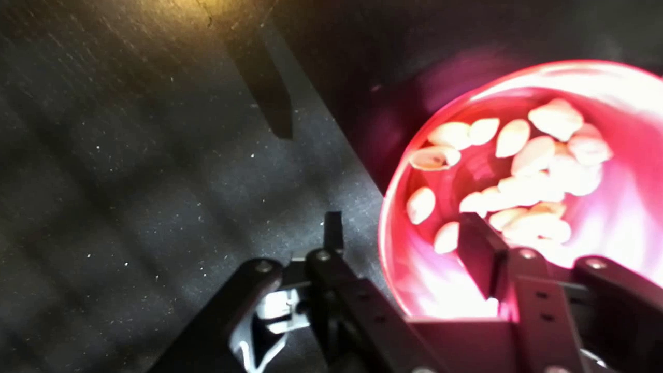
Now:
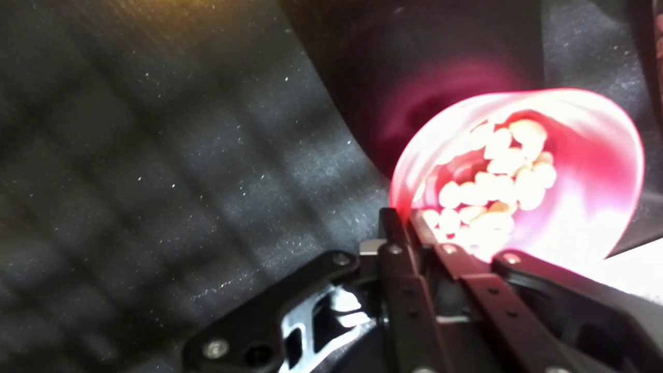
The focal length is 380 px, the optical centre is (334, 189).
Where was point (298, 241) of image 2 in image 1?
hidden
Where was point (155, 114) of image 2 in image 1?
[107, 189]
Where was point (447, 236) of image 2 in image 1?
hidden
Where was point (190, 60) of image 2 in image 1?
[145, 134]
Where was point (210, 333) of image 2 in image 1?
on the gripper
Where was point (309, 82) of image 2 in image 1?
[277, 160]
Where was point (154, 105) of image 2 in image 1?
[106, 179]
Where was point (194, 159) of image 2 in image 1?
[149, 237]
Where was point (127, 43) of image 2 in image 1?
[76, 115]
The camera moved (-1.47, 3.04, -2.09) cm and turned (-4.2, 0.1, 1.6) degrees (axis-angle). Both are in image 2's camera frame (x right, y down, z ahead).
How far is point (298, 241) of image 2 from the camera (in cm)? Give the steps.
Same point in image 1: hidden, so can't triangulate
Depth by eye: about 24.5 cm
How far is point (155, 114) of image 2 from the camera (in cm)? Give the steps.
Same point in image 1: (107, 189)
Lens distortion: small
With the camera's turn undone = (107, 189) rotated by (4.2, -0.1, -1.6) degrees = (105, 167)
Shift in y = 167 - 114 = 53 px
Pixels from centre = 167 - 189 = -22 px
Depth = (focal length * move down - pixels from centre * move ahead) / shift = (380 * 3.04 - (-22) * (-2.09)) / 53 = (1155.2 - 45.98) / 53 = 1109.22 / 53 = 20.9 cm
